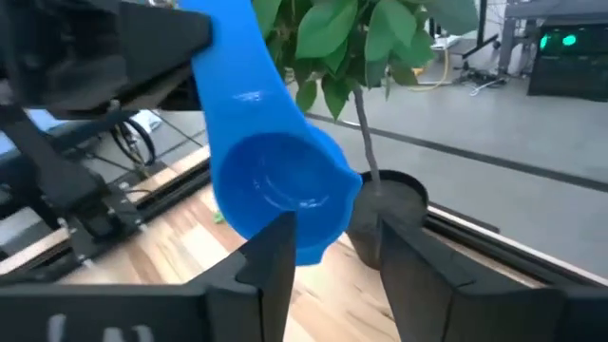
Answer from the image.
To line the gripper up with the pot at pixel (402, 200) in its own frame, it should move 112 mm right and 117 mm down.
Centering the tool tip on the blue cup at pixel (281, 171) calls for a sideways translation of 24 mm left.
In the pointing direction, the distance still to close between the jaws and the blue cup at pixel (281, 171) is 54 mm.
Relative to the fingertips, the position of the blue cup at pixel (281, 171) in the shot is higher.
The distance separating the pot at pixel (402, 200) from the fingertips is 306 mm.
